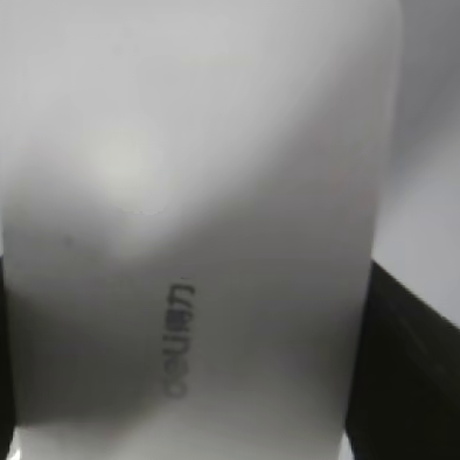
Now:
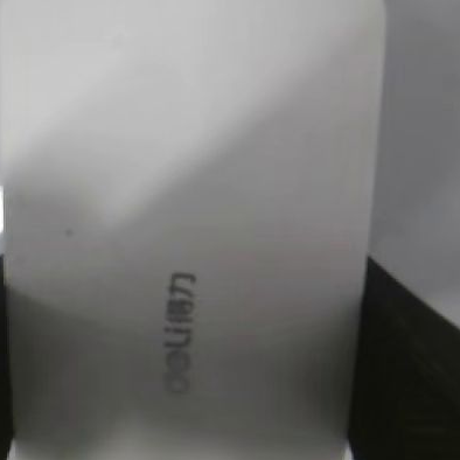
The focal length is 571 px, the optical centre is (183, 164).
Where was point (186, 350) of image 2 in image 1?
moved
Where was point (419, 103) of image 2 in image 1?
out of view
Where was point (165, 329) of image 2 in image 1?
moved
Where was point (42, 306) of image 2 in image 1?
moved
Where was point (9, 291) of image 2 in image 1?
on the gripper
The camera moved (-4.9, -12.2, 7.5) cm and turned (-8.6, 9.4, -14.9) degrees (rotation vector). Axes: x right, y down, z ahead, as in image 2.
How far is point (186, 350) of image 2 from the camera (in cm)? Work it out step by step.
Same point in image 1: it moved, so can't triangulate
Estimated depth ≈ 9.6 cm
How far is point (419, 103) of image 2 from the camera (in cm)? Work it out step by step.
Same point in image 1: out of view, so can't triangulate
Estimated depth ≈ 12.9 cm
